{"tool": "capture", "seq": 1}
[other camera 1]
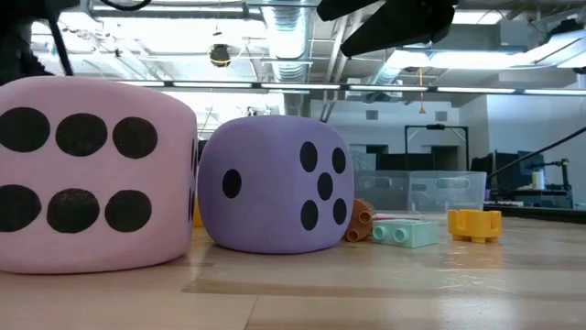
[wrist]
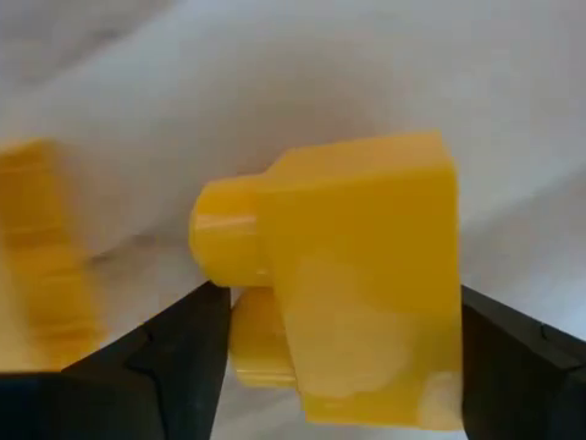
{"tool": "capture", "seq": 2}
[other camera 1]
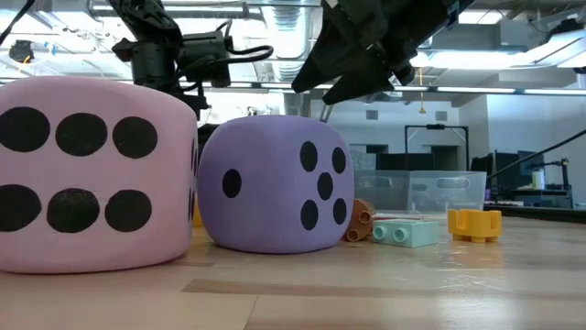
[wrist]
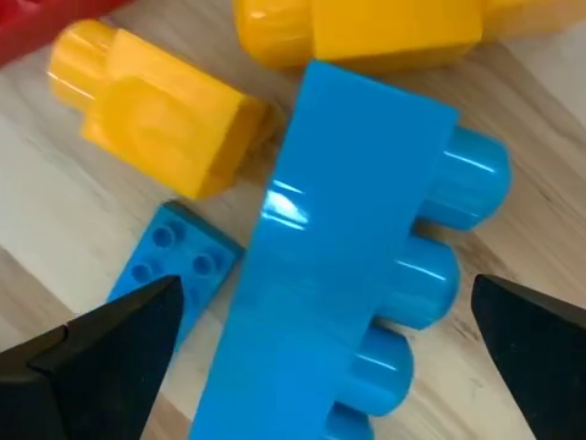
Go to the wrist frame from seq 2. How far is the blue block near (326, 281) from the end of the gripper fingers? Distance from the fingertips to the blue block near (326, 281): 0.2 in.
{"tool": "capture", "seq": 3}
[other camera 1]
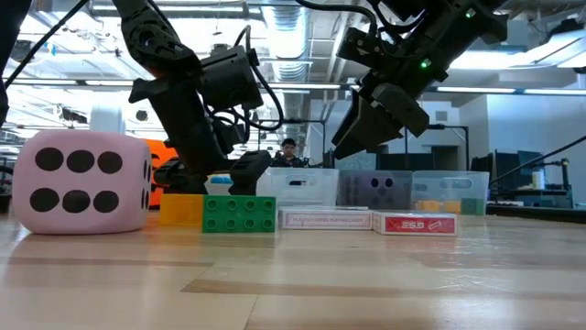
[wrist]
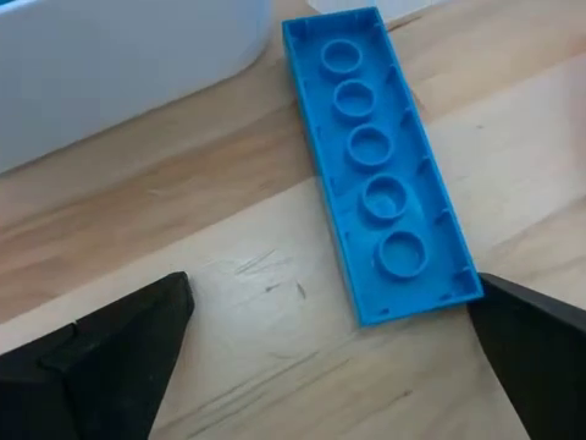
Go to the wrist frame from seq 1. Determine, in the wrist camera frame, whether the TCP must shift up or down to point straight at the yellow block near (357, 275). In my own camera frame, to point at the yellow block near (357, 275) I have to go up.
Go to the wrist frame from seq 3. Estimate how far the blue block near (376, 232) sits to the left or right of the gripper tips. In the left-right direction, the blue block near (376, 232) is displaced from the claw by 0.4 in to the right.
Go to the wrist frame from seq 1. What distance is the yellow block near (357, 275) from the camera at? Seen from the camera, the yellow block near (357, 275) lies at a depth of 3.0 in.
